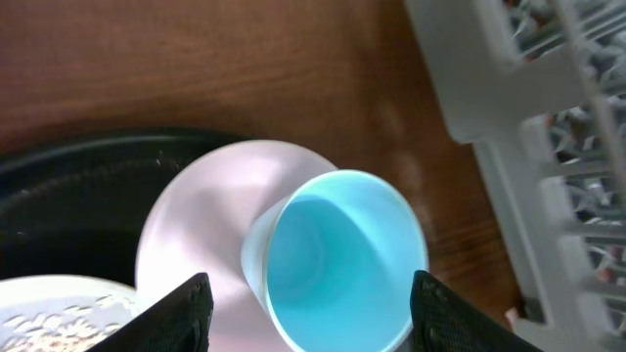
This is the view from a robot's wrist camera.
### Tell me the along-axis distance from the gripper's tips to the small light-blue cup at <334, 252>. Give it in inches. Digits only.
3.3

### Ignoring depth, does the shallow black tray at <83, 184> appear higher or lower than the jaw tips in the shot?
higher

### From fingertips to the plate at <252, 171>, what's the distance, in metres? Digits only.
0.091

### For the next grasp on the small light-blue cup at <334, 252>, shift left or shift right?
right

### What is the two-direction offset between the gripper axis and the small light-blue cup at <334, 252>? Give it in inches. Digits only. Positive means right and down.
(0.5, 2.2)

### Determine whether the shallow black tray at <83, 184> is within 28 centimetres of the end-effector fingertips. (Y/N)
Y

